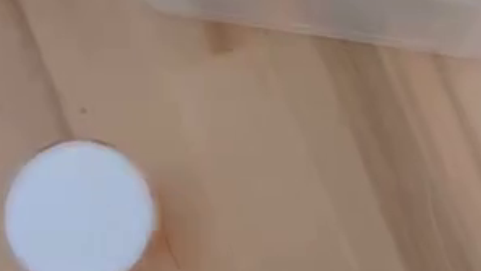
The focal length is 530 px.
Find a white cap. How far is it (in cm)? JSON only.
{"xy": [80, 203], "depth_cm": 15.6}
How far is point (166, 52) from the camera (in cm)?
22.9
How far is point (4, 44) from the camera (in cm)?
22.5
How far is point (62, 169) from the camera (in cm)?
15.7
